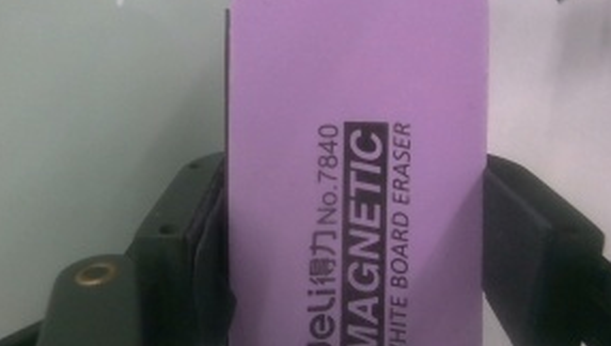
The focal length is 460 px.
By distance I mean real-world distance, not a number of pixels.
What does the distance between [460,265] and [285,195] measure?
32 mm

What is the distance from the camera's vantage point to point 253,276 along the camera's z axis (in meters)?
0.074

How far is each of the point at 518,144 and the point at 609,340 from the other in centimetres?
24.0

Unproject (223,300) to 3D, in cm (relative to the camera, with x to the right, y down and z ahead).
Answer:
(-1.4, 2.1, 7.6)

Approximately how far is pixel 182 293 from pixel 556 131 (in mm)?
282

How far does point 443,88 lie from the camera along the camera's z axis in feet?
0.257

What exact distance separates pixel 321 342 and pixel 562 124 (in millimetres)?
269

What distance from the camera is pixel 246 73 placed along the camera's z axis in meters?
0.073

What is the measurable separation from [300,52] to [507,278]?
0.049 m

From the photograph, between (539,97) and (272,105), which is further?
(539,97)

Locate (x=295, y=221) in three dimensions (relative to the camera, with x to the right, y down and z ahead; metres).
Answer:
(-0.002, 0.008, 0.074)

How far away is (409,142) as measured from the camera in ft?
0.253

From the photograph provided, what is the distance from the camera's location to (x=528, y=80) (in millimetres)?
309

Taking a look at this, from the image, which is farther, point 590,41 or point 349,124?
point 590,41

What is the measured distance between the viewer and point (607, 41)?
12.57 inches

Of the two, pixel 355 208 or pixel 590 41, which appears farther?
pixel 590 41

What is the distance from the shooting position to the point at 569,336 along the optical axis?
2.70 inches

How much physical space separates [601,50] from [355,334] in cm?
32.9

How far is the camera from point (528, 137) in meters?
0.284

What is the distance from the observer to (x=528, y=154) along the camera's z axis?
0.278 m

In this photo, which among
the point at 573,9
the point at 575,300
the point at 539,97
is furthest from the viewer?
the point at 573,9

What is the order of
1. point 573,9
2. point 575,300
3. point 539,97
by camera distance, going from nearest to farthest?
point 575,300
point 539,97
point 573,9

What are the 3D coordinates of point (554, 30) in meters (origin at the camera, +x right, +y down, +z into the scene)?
(0.179, -0.103, 0.330)
